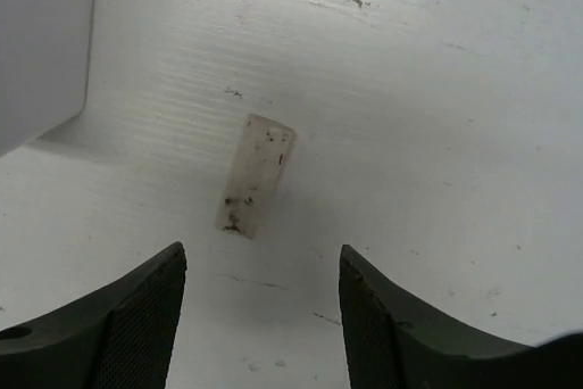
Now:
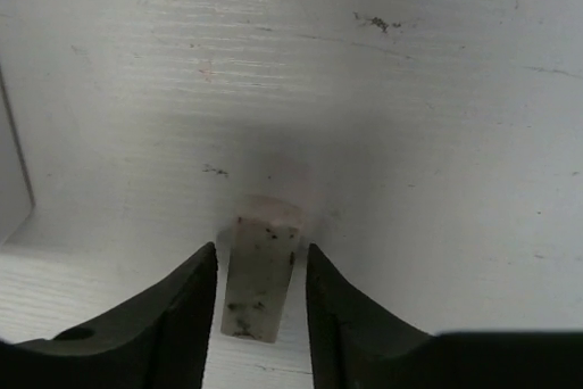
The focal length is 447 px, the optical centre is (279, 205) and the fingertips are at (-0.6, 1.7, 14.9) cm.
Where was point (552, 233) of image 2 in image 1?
[456, 166]
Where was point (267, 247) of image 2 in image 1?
[265, 148]
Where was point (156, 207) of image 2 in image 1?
[181, 118]
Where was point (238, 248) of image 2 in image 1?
[242, 147]
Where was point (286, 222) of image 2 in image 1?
[282, 130]
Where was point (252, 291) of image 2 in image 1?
[246, 187]
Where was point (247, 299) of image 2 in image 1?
[241, 194]
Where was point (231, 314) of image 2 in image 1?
[226, 208]
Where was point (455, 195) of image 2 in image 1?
[395, 129]
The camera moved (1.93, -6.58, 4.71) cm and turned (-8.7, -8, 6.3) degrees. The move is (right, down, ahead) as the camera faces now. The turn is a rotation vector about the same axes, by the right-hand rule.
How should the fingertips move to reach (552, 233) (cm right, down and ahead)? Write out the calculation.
In image 1: (456, 166)
Lens distortion: small
Without the rotation = (456, 166) rotated by (8.7, 8, -6.3) degrees = (530, 66)
Shift in y = 66 - 233 = -167 px
Pixels from centre = 66 - 205 = -139 px
Depth = (focal length · move down - pixels from centre · move ahead) / shift = (447 · (-6.58) - (-139) · 4.71) / (-167) = (-2941.26 - (-654.69)) / (-167) = -2286.57 / (-167) = 13.7 cm
Right of the camera = (x - centre x) · depth / focal length = (552 - 279) · 13.7 / 447 = 8.4 cm
Down from the camera = (y - centre y) · depth / focal length = (233 - 205) · 13.7 / 447 = 0.9 cm
From the fingertips = (right, down, depth) - fingertips = (8.4, 0.9, 13.7) - (-0.6, 1.7, 14.9) = (9.0, -0.8, -1.2) cm
Would the fingertips close on that exact spot? no
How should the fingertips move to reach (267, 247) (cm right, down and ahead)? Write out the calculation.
In image 1: (265, 148)
Lens distortion: small
Without the rotation = (265, 148) rotated by (8.7, 8, -6.3) degrees = (318, 75)
Shift in y = 75 - 247 = -172 px
Pixels from centre = 75 - 205 = -130 px
Depth = (focal length · move down - pixels from centre · move ahead) / shift = (447 · (-6.58) - (-130) · 4.71) / (-172) = (-2941.26 - (-612.3)) / (-172) = -2328.96 / (-172) = 13.5 cm
Right of the camera = (x - centre x) · depth / focal length = (267 - 279) · 13.5 / 447 = -0.4 cm
Down from the camera = (y - centre y) · depth / focal length = (247 - 205) · 13.5 / 447 = 1.3 cm
From the fingertips = (right, down, depth) - fingertips = (-0.4, 1.3, 13.5) - (-0.6, 1.7, 14.9) = (0.2, -0.4, -1.4) cm
Would the fingertips close on that exact spot? maybe
